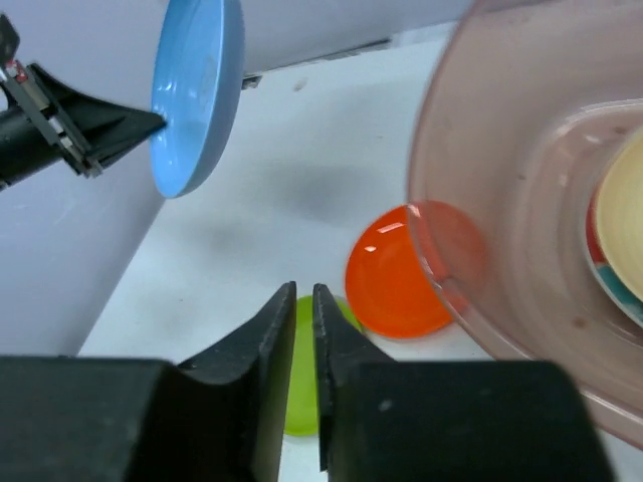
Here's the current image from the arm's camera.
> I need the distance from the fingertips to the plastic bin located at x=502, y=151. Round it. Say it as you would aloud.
thirty-five centimetres
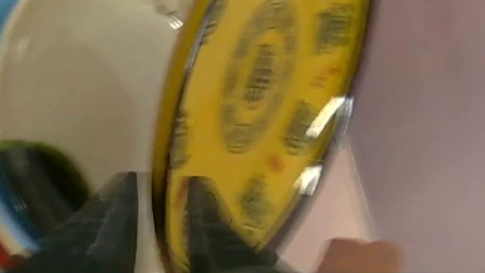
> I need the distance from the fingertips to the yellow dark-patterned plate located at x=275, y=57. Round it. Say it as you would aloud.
eight centimetres
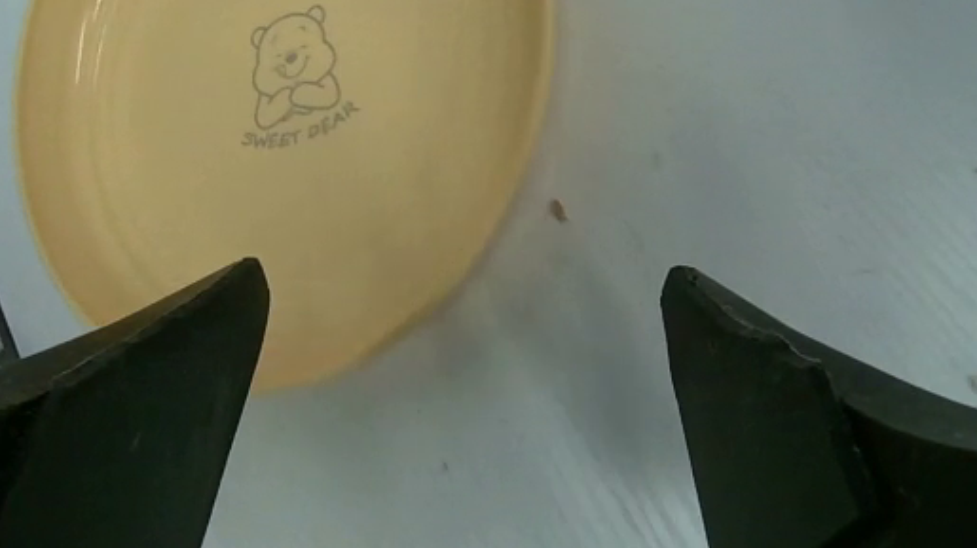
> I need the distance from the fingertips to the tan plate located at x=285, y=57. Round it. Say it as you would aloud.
thirteen centimetres
